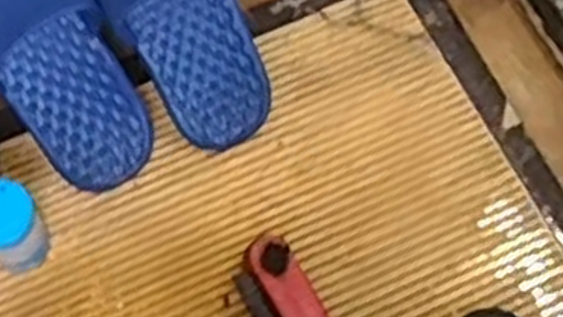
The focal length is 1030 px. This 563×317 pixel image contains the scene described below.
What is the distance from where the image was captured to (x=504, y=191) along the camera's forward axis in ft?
2.858

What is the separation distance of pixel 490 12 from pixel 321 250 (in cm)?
27.7

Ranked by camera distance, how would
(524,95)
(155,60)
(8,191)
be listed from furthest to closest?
1. (524,95)
2. (155,60)
3. (8,191)

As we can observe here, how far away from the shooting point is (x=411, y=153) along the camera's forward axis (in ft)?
2.892

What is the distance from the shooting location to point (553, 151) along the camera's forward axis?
2.952ft

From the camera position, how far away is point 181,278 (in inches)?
32.57

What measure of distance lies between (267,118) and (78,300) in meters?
0.218

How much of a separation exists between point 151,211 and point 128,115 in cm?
8.2

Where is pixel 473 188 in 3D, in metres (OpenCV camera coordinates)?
(0.159, 0.024, 0.872)

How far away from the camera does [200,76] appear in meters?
0.845

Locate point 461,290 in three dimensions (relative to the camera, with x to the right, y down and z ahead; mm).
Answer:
(143, 105, 839)

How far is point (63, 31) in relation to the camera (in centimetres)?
80.3

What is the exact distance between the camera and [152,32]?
822mm

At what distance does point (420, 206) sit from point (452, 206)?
2.6 cm

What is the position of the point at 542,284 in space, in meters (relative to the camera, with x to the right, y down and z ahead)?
(0.205, 0.099, 0.838)

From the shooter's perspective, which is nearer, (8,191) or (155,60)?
(8,191)

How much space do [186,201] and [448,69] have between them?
10.17 inches

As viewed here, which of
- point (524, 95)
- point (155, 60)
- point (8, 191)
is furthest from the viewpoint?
point (524, 95)

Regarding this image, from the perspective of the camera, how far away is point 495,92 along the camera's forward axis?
918 millimetres

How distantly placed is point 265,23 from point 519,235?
28.8 cm

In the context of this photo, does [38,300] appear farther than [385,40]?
No

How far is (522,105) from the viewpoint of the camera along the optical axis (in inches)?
35.94
